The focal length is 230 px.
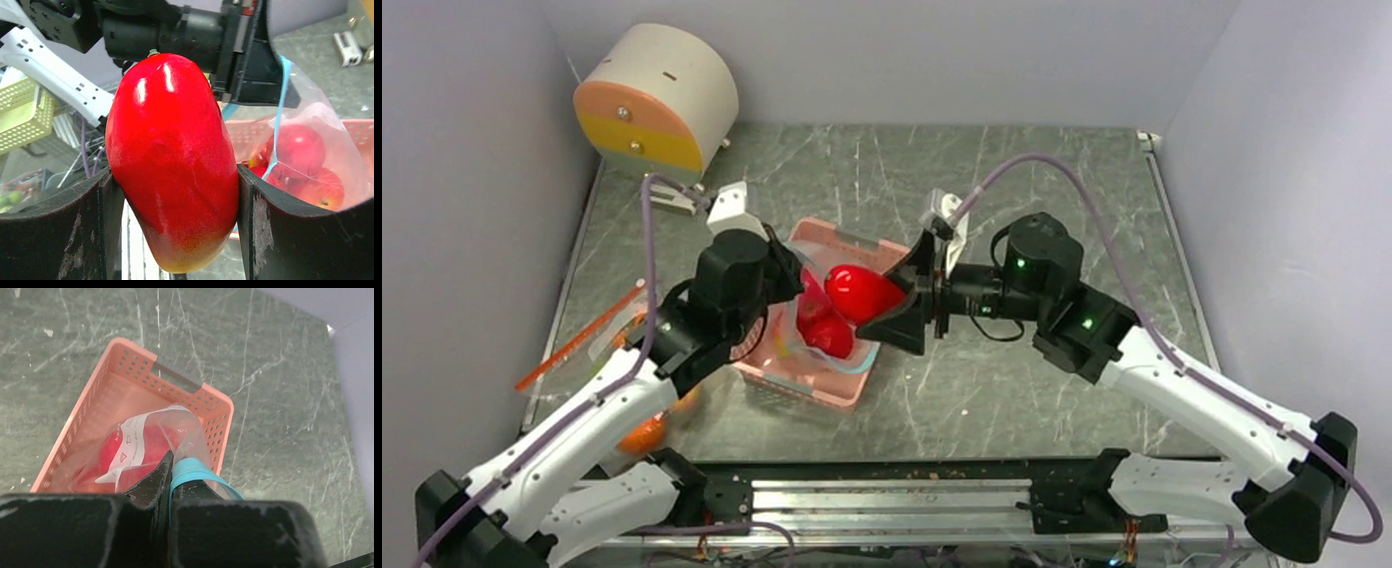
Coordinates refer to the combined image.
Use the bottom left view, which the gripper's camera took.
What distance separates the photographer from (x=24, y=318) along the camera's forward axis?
335 mm

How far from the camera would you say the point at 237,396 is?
19.53 inches

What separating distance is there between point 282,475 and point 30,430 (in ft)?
1.568

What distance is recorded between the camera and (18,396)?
12.20 inches

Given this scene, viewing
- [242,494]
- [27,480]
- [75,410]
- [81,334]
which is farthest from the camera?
[242,494]

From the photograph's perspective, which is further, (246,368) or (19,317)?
(246,368)

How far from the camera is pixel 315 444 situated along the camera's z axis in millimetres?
582

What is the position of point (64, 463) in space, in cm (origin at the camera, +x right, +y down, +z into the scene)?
(-16.0, 4.5, 30.0)

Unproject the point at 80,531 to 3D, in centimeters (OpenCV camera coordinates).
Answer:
(-1.5, 1.5, 3.3)

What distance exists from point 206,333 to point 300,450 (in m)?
0.351

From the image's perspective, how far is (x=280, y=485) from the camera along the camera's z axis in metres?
0.493

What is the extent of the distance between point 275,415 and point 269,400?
39 mm

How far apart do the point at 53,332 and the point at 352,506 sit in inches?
30.50

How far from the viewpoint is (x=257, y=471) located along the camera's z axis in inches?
18.62

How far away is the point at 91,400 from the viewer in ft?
1.107

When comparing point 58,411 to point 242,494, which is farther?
point 242,494

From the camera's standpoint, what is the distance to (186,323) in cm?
47.7

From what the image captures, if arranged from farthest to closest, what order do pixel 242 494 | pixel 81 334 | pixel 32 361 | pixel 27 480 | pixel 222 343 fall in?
pixel 222 343, pixel 242 494, pixel 81 334, pixel 32 361, pixel 27 480

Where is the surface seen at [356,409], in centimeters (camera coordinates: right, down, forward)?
(53.1, -6.4, 70.8)

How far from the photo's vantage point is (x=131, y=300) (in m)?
0.428

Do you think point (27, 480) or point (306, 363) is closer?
point (27, 480)

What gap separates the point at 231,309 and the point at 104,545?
0.617 m

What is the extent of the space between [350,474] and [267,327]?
465 millimetres
